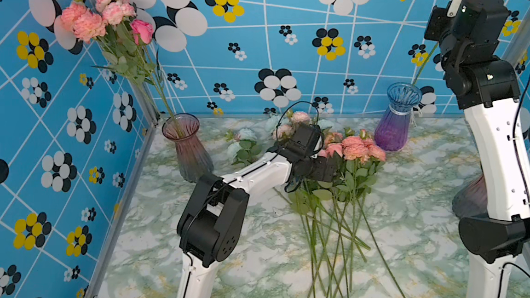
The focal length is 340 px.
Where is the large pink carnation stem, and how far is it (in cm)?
(82, 23), 74.5 cm
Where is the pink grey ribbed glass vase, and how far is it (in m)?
(196, 166), 0.992 m
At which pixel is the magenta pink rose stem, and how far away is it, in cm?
(141, 30), 79.8 cm
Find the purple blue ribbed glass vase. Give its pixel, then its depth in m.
(392, 128), 1.191 m
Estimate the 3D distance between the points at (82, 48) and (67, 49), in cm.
6.6
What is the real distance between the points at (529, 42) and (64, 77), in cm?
125.5
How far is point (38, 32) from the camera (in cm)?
72.0
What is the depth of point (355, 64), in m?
1.105
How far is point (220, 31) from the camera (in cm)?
101.1
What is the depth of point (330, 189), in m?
0.974
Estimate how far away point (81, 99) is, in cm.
86.8
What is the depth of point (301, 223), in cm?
94.4
